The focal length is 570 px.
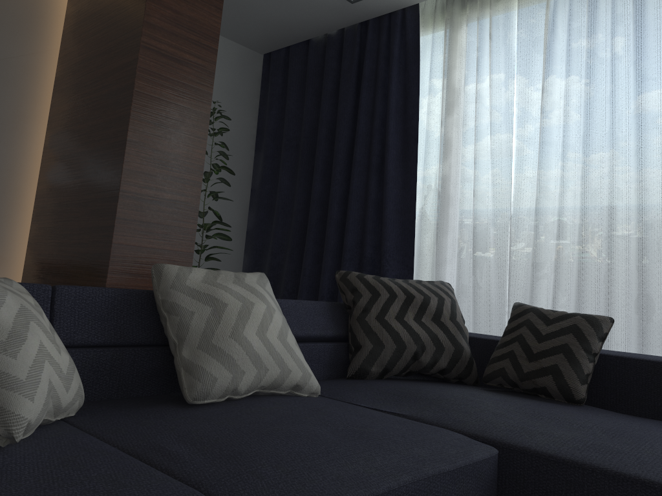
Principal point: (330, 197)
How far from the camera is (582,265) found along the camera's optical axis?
2842 mm

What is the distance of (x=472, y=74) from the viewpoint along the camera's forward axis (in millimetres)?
3519

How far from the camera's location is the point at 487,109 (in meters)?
3.41

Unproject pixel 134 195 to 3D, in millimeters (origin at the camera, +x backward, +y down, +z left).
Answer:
(-2775, -8, 953)

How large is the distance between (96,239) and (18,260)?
3.30 ft

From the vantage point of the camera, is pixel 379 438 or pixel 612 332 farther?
pixel 612 332

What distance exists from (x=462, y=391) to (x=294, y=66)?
123 inches

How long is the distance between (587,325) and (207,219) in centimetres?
291

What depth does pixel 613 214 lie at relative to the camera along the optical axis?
2.81 m

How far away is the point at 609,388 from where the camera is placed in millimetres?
2105

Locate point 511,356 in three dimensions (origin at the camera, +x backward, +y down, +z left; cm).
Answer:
(-220, 61, -69)

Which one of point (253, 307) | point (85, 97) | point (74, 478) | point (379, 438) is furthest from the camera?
point (85, 97)

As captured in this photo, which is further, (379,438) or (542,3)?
(542,3)

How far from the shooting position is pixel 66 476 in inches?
37.9

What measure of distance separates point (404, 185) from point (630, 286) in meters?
1.42

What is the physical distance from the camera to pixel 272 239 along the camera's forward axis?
4329 mm

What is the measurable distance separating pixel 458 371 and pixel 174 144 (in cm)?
176

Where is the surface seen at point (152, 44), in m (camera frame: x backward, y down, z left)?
(-2.88, -0.77, 0.90)

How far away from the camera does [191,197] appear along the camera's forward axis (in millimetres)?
3014

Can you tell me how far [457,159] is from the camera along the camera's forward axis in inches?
138

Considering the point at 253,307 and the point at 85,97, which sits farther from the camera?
the point at 85,97

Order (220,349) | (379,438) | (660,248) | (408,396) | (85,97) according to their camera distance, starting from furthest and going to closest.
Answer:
(85,97)
(660,248)
(408,396)
(220,349)
(379,438)

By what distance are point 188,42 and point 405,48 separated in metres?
1.51
